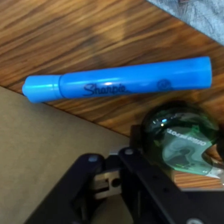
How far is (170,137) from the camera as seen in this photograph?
0.147 m

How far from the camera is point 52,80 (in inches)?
5.90

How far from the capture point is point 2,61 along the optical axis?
0.538ft

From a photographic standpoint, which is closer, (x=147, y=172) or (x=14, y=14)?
(x=147, y=172)

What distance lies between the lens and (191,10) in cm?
53.9

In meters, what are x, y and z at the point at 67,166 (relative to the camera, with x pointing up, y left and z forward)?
(-0.033, 0.026, 0.141)

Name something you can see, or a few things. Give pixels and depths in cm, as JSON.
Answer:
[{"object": "blue Sharpie marker", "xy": [130, 77], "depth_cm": 13.5}]

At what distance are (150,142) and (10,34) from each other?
112mm

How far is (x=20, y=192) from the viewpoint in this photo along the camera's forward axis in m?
0.121

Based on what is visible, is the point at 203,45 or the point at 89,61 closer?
the point at 203,45

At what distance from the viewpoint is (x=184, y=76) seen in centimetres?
12.7

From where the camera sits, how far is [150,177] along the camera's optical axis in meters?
0.093

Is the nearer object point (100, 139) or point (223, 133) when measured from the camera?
point (223, 133)

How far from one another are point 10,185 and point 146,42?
0.351 ft

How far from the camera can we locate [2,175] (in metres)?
0.125

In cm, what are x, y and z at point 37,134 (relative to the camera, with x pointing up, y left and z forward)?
(-1.4, 4.7, 15.3)

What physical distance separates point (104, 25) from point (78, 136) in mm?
76
